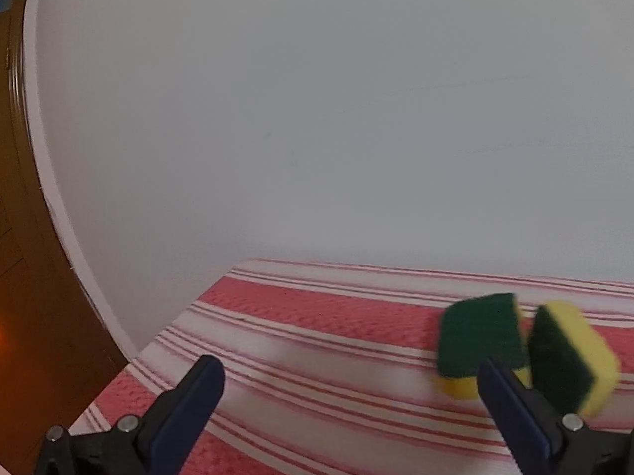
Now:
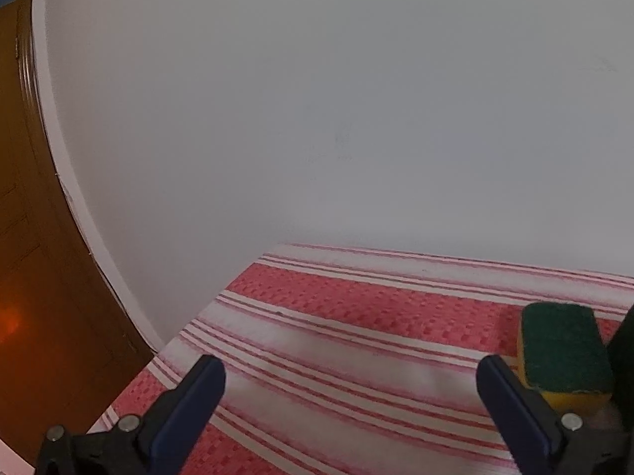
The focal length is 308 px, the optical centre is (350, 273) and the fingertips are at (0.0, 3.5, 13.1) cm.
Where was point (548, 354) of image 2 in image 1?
[466, 350]
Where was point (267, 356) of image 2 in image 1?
[244, 360]
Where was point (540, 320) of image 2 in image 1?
[461, 320]
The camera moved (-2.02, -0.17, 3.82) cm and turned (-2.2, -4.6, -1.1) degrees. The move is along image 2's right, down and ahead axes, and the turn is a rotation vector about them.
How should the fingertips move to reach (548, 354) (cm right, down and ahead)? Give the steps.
Same point in image 1: (466, 350)
Lens distortion: too large to triangulate
Depth by eye ≈ 13.4 cm
Right of the camera ≈ 10.5 cm
Down from the camera ≈ 4.3 cm
Offset = (right, down, depth) − fingertips = (10.5, 4.3, 13.4) − (0.0, 3.5, 13.1) = (10.5, 0.8, 0.3) cm
Would the fingertips close on that exact spot? no
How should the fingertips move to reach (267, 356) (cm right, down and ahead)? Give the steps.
Same point in image 1: (244, 360)
Lens distortion: too large to triangulate
Depth by eye ≈ 22.6 cm
Right of the camera ≈ -6.4 cm
Down from the camera ≈ 6.4 cm
Offset = (right, down, depth) − fingertips = (-6.4, 6.4, 22.6) − (0.0, 3.5, 13.1) = (-6.4, 2.9, 9.5) cm
Would the fingertips close on that exact spot? no
